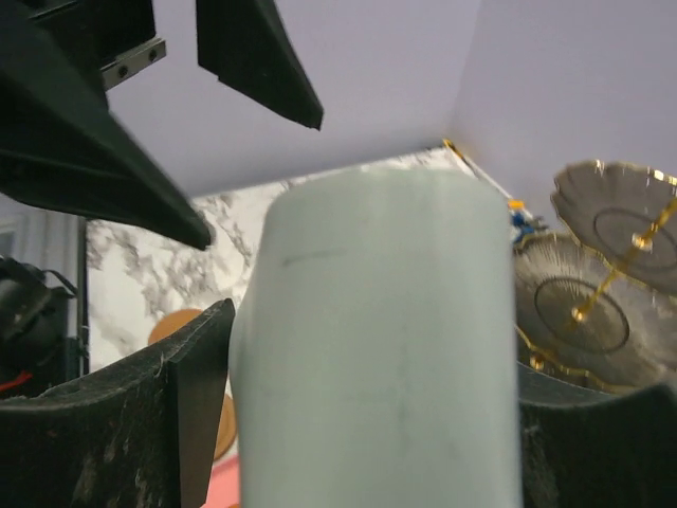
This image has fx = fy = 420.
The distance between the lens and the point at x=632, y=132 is 0.56 m.
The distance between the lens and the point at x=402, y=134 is 0.88 m.
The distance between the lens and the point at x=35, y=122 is 0.13 m.
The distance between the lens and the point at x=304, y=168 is 0.84 m.
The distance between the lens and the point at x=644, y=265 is 0.35 m.
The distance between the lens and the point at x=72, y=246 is 0.64 m.
